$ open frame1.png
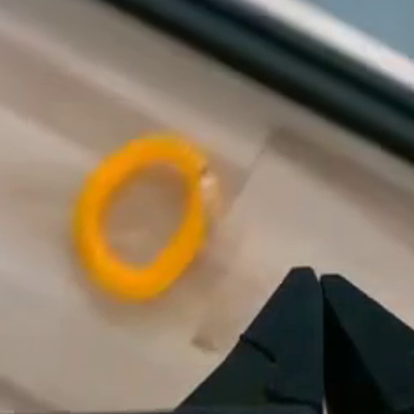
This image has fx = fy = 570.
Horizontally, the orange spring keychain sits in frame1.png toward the left.
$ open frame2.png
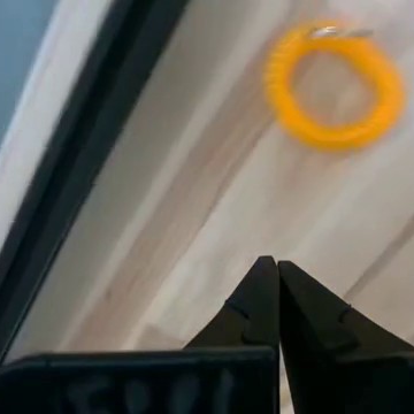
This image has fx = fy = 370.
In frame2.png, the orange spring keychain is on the right.
